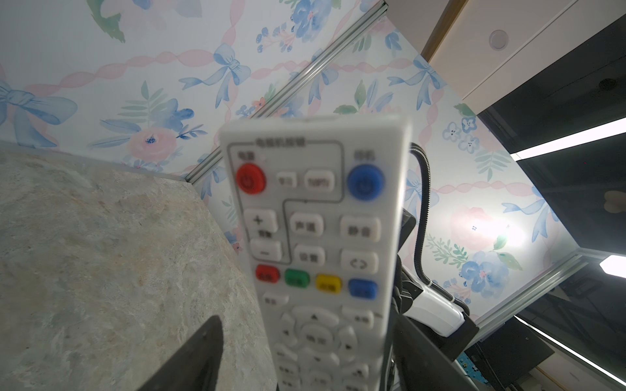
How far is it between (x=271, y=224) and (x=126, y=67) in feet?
1.873

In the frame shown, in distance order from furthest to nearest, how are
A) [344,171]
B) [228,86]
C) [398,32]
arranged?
[398,32]
[228,86]
[344,171]

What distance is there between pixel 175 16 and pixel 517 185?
102.1 cm

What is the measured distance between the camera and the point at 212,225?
0.784 meters

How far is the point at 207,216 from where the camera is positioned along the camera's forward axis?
789mm

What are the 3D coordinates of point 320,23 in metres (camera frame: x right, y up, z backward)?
(0.040, 0.519, -0.687)

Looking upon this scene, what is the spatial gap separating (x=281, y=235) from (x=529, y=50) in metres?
2.250

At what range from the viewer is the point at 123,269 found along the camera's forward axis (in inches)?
16.33

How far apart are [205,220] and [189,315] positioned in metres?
0.348

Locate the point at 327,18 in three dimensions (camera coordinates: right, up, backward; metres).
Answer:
(0.062, 0.537, -0.690)

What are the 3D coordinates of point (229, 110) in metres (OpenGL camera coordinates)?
(-0.262, 0.281, -0.734)

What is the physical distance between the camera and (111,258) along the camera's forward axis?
0.409m

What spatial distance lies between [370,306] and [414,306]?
1.096 feet

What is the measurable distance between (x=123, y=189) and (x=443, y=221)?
946 millimetres

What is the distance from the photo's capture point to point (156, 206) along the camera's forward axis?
1.960ft

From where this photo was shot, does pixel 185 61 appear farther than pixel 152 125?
No

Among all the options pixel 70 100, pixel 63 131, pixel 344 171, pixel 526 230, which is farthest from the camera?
pixel 526 230

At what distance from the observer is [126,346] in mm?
344

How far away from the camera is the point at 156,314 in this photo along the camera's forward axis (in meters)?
0.416

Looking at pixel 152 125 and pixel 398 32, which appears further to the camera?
pixel 398 32

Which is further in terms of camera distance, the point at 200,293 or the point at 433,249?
the point at 433,249

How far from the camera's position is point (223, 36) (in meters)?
0.519

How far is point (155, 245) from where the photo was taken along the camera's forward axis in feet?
1.685
